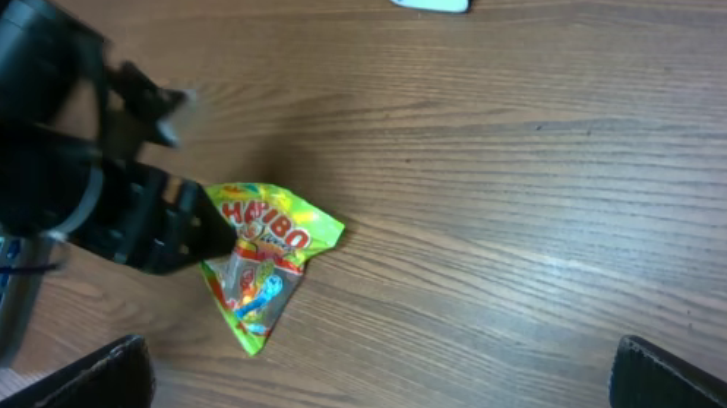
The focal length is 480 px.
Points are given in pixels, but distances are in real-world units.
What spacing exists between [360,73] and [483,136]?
15.2 cm

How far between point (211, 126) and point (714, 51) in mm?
509

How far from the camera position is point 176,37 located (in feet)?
2.079

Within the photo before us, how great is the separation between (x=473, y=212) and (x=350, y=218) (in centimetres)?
12.2

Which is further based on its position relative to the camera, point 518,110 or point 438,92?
point 438,92

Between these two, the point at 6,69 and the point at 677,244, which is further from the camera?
the point at 677,244

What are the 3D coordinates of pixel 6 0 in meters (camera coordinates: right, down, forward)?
(-0.171, -0.098, 0.228)

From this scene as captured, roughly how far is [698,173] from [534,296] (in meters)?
0.154

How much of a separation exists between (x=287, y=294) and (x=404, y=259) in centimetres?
12.8

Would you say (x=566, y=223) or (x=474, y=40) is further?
(x=474, y=40)

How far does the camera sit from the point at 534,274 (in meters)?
0.385

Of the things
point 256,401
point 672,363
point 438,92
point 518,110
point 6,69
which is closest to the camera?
point 672,363

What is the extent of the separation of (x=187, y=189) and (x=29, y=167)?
0.092 meters

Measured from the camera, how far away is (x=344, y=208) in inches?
18.71

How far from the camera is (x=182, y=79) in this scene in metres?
0.614

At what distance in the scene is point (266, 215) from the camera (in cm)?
46.1

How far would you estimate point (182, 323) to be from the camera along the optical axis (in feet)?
1.790

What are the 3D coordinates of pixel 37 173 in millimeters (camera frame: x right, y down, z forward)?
(-185, -18, 272)

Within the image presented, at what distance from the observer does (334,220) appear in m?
0.458

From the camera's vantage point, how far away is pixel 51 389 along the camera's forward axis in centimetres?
7.2

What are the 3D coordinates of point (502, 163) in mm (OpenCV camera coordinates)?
(122, -36, 412)

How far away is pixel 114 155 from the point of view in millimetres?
322

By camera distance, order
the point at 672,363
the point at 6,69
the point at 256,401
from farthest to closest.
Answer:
the point at 256,401
the point at 6,69
the point at 672,363
